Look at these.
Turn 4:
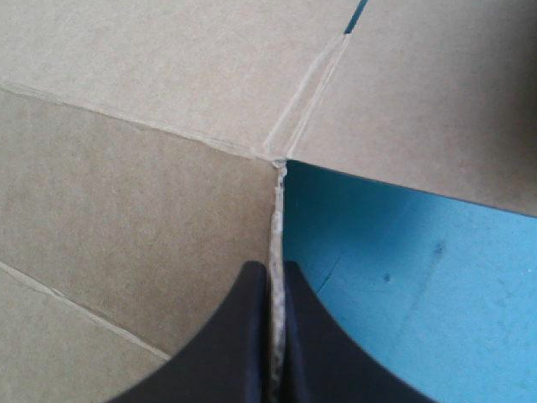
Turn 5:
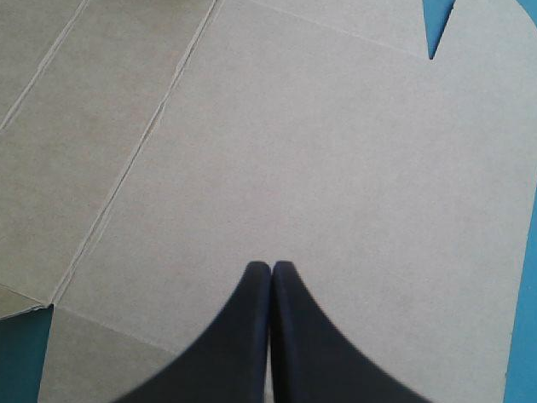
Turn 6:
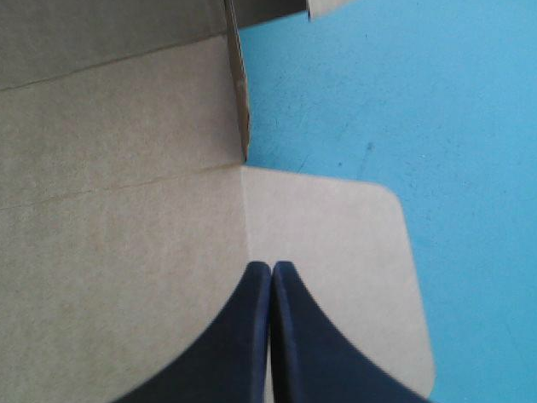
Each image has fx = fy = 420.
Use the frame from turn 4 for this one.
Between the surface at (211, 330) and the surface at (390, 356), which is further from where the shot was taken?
the surface at (390, 356)
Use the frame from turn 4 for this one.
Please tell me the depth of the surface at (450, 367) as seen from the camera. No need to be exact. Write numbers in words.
twenty-five centimetres
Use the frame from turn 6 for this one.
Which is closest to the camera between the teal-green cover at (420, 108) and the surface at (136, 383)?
the surface at (136, 383)
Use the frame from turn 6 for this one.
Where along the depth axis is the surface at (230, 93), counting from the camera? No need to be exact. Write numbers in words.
forty-two centimetres
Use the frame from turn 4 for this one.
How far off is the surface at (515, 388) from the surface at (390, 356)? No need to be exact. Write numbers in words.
seven centimetres
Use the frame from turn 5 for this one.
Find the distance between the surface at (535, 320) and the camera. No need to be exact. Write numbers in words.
twenty-nine centimetres
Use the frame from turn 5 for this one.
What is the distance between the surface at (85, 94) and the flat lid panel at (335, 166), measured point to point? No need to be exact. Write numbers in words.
nineteen centimetres
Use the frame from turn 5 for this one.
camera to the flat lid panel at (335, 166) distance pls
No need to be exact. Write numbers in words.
thirty-one centimetres
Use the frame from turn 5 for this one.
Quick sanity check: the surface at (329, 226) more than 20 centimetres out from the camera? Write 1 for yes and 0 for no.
1
